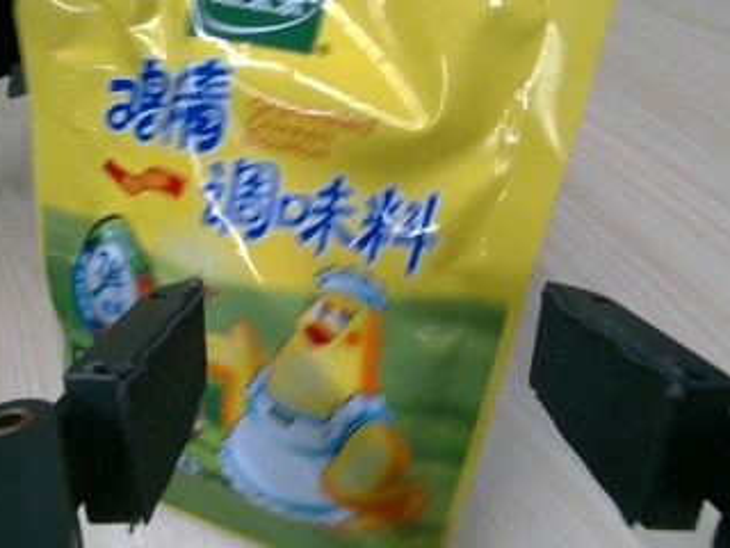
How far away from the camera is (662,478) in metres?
0.066

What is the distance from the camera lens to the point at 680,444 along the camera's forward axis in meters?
0.065

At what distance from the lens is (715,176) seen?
251mm

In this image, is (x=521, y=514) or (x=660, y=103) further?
(x=660, y=103)

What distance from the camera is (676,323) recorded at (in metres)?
0.206

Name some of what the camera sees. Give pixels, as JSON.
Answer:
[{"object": "pouch", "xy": [306, 229]}]

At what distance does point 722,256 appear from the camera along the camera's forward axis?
22.3cm

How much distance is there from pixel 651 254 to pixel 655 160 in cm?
6.1

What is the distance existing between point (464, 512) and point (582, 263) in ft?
0.389

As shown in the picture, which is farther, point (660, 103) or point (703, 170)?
point (660, 103)

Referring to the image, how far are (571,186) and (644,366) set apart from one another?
20.2 cm

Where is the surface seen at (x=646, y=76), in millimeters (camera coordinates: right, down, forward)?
(161, -113, 299)

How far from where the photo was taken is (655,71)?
0.985 ft

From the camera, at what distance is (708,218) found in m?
0.236

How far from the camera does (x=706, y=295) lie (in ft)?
0.699

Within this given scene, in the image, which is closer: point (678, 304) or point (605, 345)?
point (605, 345)

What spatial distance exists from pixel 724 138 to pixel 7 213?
388 mm

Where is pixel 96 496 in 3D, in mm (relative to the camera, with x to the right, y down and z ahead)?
(-35, 29, 62)
